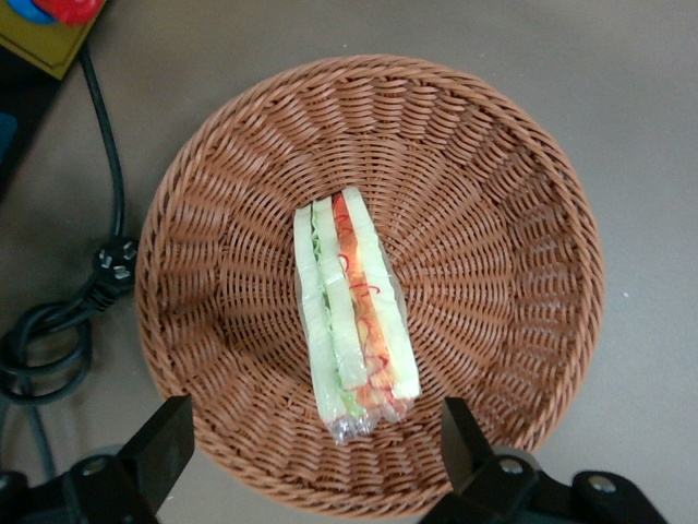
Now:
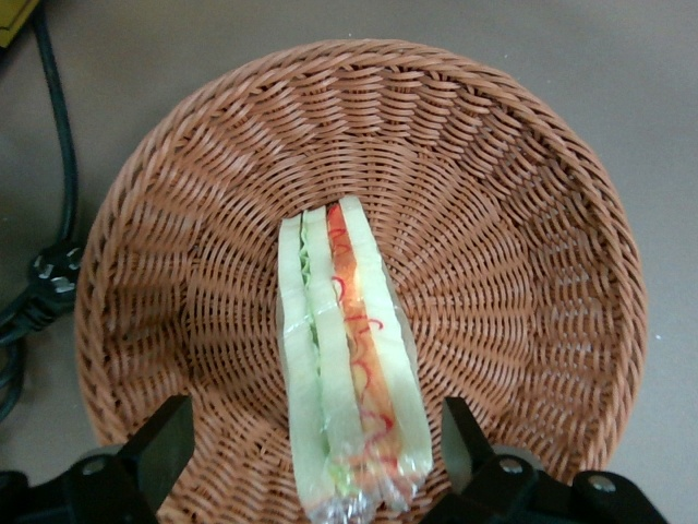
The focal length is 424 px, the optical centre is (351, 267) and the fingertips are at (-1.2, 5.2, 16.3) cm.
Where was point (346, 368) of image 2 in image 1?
[351, 323]
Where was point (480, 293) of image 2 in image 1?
[465, 263]
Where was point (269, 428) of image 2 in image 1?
[294, 384]
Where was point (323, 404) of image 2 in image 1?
[335, 350]
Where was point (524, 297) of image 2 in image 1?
[504, 265]
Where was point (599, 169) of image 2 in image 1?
[560, 154]
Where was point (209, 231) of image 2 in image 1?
[235, 222]
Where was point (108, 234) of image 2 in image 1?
[157, 229]
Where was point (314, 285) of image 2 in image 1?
[324, 261]
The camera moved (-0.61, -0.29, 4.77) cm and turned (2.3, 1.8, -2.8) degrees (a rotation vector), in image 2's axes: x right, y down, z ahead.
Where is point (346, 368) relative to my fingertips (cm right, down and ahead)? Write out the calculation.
In image 1: (351, 323)
Lens distortion: small
Without the rotation = (351, 323) rotated by (-2.3, -1.8, 2.8) degrees = (334, 340)
Parallax in y = 340 - 368 = -28 px
Pixels from centre = 340 - 267 = 73 px
Depth = (focal length * move down - pixels from centre * move ahead) / parallax = (424 * (-0.29) - 73 * 4.77) / (-28) = (-122.96 - 348.21) / (-28) = -471.17 / (-28) = 16.8 cm
Right of the camera = (x - centre x) * depth / focal length = (346 - 351) * 16.8 / 424 = -0.2 cm
Down from the camera = (y - centre y) * depth / focal length = (368 - 267) * 16.8 / 424 = 4.0 cm
From the fingertips = (right, down, depth) - fingertips = (-0.2, 4.0, 16.8) - (-1.2, 5.2, 16.3) = (1.0, -1.2, 0.5) cm
Is that point where the fingertips would close? maybe
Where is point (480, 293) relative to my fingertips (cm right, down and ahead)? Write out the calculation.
In image 1: (465, 263)
Lens distortion: small
Without the rotation = (465, 263) rotated by (-2.3, -1.8, 2.8) degrees = (451, 285)
Parallax in x = 451 - 480 = -29 px
Pixels from centre = 451 - 351 = 100 px
Depth = (focal length * move right - pixels from centre * move ahead) / parallax = (424 * (-0.61) - 100 * 4.77) / (-29) = (-258.64 - 477) / (-29) = -735.64 / (-29) = 25.4 cm
Right of the camera = (x - centre x) * depth / focal length = (480 - 351) * 25.4 / 424 = 7.7 cm
Down from the camera = (y - centre y) * depth / focal length = (293 - 267) * 25.4 / 424 = 1.6 cm
From the fingertips = (right, down, depth) - fingertips = (7.7, 1.6, 25.4) - (-1.2, 5.2, 16.3) = (8.9, -3.6, 9.1) cm
Is that point where the fingertips would close? no
